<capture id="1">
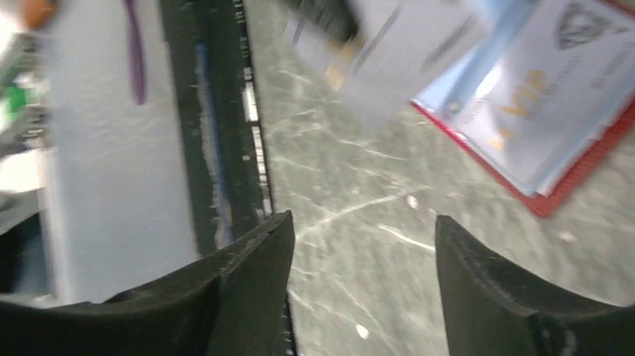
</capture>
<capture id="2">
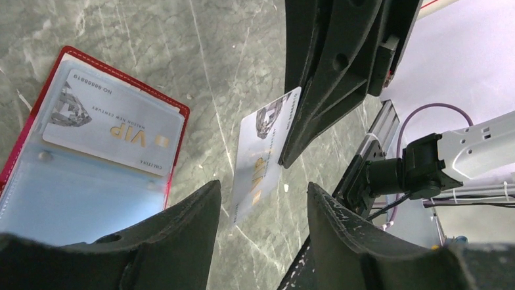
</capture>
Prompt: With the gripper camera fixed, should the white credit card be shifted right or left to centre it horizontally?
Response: right

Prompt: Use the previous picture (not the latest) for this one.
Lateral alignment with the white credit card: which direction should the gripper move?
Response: right

